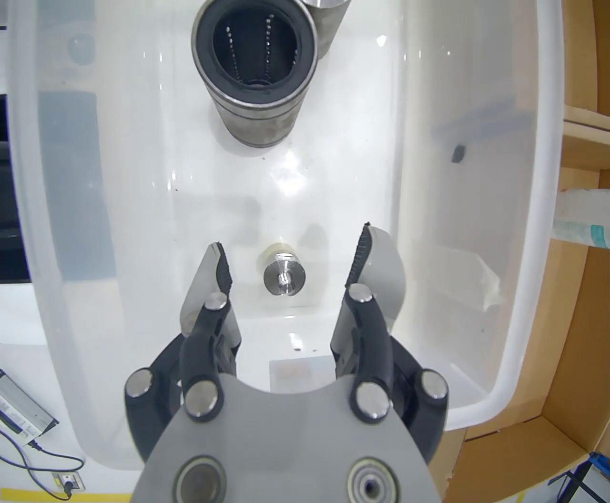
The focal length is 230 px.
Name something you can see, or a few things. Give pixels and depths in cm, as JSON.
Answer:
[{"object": "small metal stud", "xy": [284, 277], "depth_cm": 13.1}, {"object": "metal cylinder", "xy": [330, 18], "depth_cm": 11.4}, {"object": "bearing", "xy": [254, 72], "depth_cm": 13.3}]

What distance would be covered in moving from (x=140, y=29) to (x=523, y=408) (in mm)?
527

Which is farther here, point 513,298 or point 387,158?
point 387,158

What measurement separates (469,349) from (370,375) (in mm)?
99

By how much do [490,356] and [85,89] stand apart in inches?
11.44

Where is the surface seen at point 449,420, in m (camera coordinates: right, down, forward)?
(0.078, 0.089, 0.107)

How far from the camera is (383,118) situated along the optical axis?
0.550 feet

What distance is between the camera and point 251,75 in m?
0.136

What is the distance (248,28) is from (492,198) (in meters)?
0.140

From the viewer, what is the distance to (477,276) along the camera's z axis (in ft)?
0.378

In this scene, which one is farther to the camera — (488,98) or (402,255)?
(402,255)

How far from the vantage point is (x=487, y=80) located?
10.0 centimetres

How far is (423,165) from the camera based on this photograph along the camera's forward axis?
0.153 metres

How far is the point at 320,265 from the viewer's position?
184 mm

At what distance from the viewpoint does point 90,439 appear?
8.3 cm

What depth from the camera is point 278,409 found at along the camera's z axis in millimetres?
55

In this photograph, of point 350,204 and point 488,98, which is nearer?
point 488,98

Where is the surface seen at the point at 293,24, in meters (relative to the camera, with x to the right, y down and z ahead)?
(-0.001, -0.089, 0.088)
